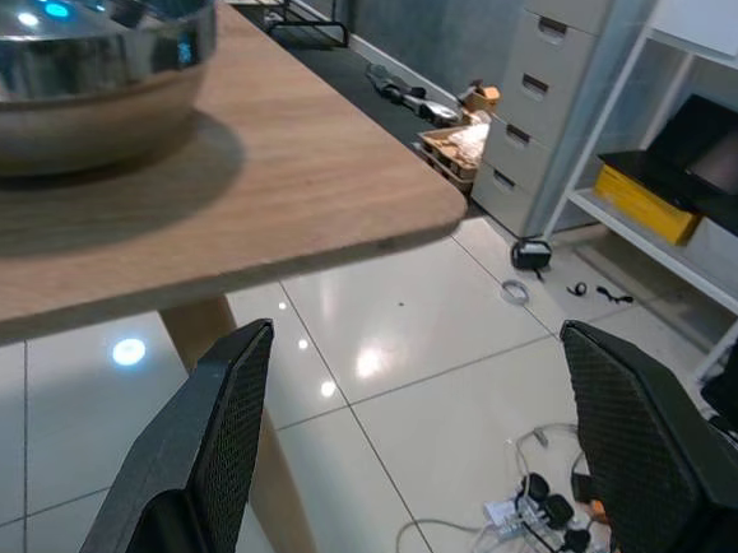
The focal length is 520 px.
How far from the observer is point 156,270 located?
7.21 inches

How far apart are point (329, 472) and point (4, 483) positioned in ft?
1.655

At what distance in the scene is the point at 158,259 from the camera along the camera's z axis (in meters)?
0.188

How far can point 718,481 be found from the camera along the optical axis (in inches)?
2.63

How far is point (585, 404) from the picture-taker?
0.101 m

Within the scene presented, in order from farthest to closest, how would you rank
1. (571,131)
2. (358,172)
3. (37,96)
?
(571,131) > (358,172) > (37,96)

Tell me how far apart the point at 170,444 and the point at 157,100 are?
7.04 inches

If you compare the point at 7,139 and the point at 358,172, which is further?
the point at 358,172

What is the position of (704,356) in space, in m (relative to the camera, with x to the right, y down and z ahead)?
(0.780, 0.185, 1.208)

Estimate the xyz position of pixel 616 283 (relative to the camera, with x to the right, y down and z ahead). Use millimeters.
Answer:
(664, 18, 1392)

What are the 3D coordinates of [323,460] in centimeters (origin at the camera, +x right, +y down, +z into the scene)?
(-7.9, 31.5, 88.6)

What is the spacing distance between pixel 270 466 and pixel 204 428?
0.380 meters

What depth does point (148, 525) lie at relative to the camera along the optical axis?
6.3 cm

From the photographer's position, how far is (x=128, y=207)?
21.3cm

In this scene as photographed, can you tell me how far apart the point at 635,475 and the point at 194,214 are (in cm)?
18.6

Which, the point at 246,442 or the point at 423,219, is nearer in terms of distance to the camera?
the point at 246,442

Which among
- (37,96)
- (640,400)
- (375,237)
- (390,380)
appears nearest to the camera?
(640,400)

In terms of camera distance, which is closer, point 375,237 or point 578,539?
point 375,237

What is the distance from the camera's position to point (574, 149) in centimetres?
133.4

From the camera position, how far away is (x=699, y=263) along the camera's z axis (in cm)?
114.3

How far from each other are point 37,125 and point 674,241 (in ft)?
4.248

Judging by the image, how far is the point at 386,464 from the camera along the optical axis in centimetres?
89.4

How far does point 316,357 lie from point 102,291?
0.903 meters
